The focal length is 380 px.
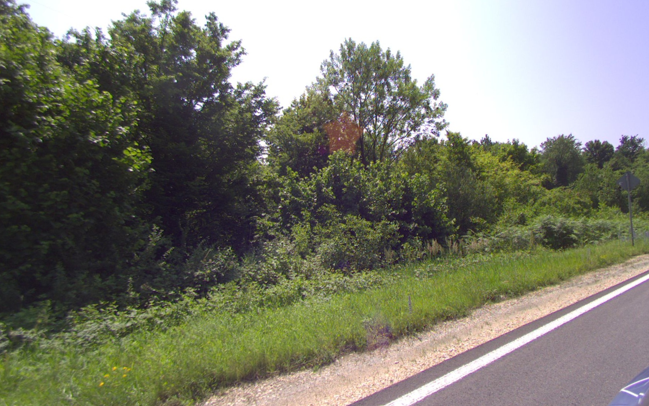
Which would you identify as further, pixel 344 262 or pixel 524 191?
pixel 524 191

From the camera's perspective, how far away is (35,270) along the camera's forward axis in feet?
20.8

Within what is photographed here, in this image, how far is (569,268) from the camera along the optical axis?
28.9ft

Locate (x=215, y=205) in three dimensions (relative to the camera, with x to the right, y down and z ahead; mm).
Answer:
(-3529, 60, 12248)

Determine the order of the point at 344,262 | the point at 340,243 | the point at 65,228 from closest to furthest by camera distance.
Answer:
the point at 65,228
the point at 344,262
the point at 340,243

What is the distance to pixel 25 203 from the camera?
21.0ft

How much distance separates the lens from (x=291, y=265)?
9.39 m

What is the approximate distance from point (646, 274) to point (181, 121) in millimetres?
12213

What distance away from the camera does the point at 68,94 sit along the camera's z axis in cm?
668

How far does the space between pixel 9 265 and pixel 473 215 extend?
49.9 feet

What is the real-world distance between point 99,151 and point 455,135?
2043 centimetres

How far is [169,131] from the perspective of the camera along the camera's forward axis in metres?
12.0

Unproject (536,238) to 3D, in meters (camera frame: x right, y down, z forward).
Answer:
(7.47, 1.21, 13.14)

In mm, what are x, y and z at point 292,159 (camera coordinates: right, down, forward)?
(-1559, -2049, 18326)

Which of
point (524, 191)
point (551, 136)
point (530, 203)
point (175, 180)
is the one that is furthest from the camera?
point (551, 136)

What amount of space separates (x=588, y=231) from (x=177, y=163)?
58.1ft

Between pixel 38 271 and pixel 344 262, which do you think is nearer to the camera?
pixel 38 271

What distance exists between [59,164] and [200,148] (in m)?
6.54

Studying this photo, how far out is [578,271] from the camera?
9.04m

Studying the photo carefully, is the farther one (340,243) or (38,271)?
(340,243)

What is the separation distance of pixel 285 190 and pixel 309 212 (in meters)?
1.62

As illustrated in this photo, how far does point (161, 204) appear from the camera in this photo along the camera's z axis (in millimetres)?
10303

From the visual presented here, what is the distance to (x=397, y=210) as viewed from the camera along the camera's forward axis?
12886mm
